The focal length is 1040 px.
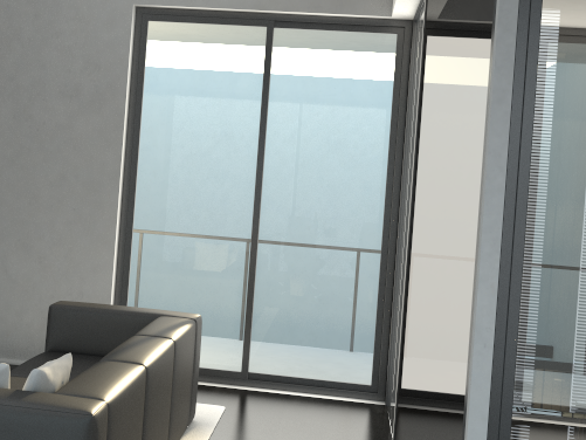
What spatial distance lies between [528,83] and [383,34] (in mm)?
4745

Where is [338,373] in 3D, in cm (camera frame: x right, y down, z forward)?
(32, 109, 756)

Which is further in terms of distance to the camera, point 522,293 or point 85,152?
point 85,152

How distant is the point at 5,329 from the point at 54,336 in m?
1.54

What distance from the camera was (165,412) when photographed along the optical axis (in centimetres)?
518

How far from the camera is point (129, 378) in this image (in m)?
4.30

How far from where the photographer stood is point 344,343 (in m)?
7.55

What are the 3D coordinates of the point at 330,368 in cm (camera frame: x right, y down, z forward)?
(26, 105, 756)

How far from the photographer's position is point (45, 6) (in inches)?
293

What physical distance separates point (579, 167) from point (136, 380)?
2.26 m

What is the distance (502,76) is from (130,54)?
5.03 metres

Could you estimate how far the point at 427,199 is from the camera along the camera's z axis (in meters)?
4.89

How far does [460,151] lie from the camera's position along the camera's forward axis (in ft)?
11.7

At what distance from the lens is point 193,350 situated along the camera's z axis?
19.8 feet

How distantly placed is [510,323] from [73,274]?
16.9 feet

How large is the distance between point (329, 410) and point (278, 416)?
45 cm

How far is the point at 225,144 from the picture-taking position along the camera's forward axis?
7511mm

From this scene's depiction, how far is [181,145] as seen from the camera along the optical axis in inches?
296

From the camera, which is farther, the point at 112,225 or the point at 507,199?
the point at 112,225

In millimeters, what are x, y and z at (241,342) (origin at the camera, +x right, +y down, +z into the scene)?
(-377, 881, 7565)
